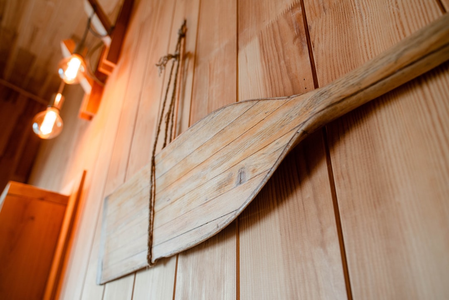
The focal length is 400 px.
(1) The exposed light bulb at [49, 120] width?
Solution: About 0.078 metres.
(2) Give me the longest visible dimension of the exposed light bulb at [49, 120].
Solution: Approximately 0.131 metres.
